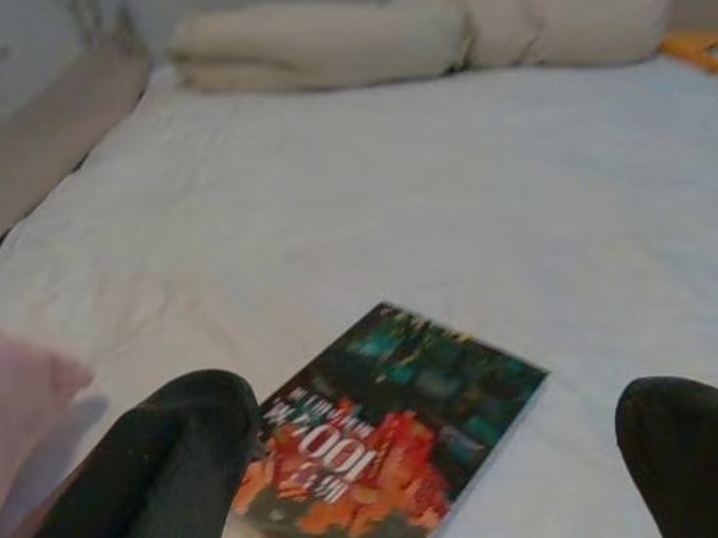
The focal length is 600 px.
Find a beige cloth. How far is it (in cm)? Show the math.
Position in the image: (430, 32)
Edges: (174, 56), (667, 14)
Size in pixels = √((667 - 174)² + (56 - 14)²) = 495 px
Real size ≈ 82.8 cm
Distance = focal length · real size / size in pixels = 600 · 82.8 / 495 = 100.4 cm
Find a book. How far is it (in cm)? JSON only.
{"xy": [380, 436], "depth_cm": 37.0}
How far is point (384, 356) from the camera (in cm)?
42.9
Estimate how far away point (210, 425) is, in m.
0.082
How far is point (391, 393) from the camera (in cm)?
40.0
